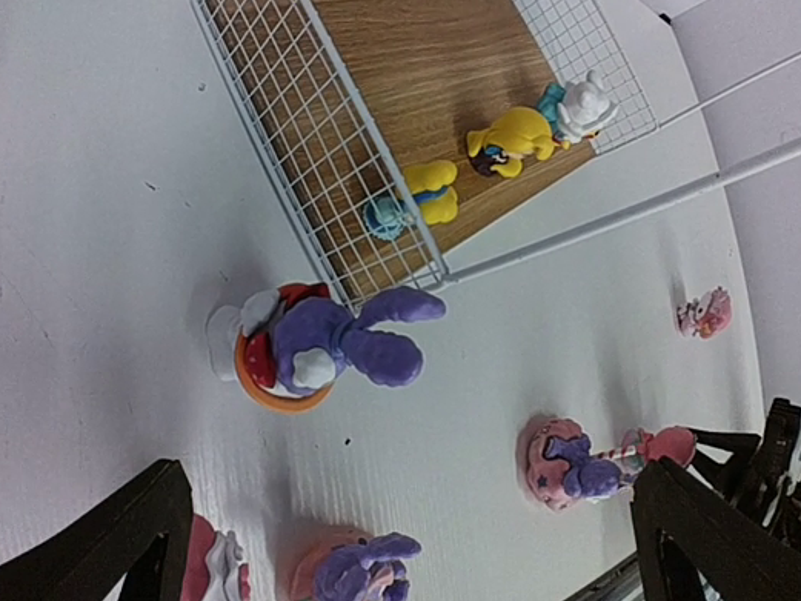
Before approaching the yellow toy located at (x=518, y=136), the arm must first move 6.2cm to the right and 0.7cm up.
